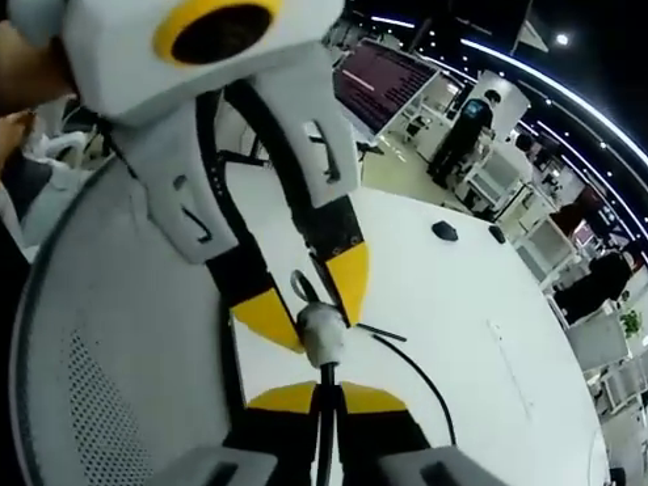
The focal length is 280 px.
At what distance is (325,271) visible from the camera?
0.382 feet

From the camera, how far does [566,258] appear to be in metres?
1.596

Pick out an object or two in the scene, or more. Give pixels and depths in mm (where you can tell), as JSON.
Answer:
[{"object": "cable", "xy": [328, 431]}, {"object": "gland", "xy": [322, 328], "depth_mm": 119}]

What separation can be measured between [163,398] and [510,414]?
2.017 ft

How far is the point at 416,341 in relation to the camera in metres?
0.440

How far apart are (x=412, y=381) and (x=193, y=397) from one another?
0.317m

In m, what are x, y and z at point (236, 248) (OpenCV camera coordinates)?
(-0.033, 0.002, 0.100)

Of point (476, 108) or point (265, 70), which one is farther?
point (476, 108)

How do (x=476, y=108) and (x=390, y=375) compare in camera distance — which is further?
(x=476, y=108)

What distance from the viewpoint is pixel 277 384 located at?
0.301 m

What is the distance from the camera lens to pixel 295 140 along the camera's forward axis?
0.304 feet

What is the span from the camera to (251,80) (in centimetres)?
7.5

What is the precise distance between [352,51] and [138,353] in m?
0.889

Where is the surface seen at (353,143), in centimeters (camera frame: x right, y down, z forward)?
(1.1, -3.9, 10.2)

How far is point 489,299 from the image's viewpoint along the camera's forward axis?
2.102 feet

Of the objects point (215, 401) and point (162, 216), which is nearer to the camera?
point (162, 216)

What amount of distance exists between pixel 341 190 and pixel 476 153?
11.164 ft

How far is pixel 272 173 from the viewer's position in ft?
2.037
